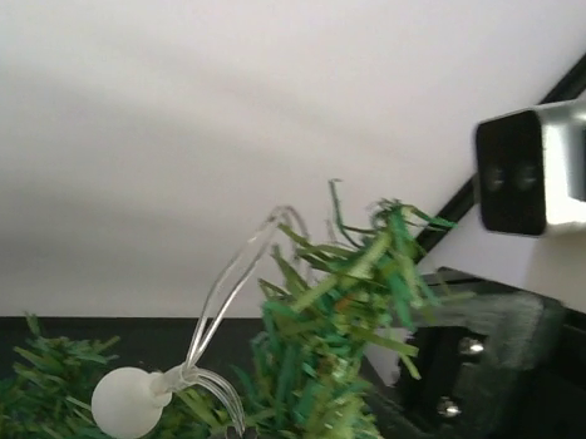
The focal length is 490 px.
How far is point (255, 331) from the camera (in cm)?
81.4
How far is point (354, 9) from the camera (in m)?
0.481
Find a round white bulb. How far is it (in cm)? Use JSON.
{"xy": [127, 404], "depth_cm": 10.8}
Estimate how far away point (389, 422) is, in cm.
16.0
